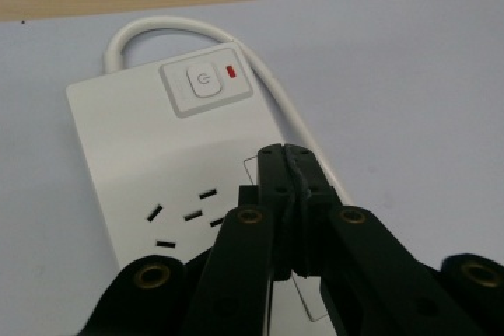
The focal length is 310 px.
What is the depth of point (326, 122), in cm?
17.6
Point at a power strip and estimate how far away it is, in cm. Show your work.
Pixel: (175, 125)
Edges: (94, 183), (277, 129)
Size in the image = √((277 − 94)² + (183 − 129)²) = 191 px
Actual size ≈ 8.3 cm
Depth = focal length × actual size ÷ size in the image = 310 × 8.3 ÷ 191 = 13.5 cm
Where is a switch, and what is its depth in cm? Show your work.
Pixel: (203, 77)
Edges: (198, 64), (210, 96)
Size in the image = √((210 − 198)² + (96 − 64)²) = 34 px
Actual size ≈ 1.7 cm
Depth = focal length × actual size ÷ size in the image = 310 × 1.7 ÷ 34 = 15.5 cm
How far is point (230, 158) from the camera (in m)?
0.137
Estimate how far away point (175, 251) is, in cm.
12.3
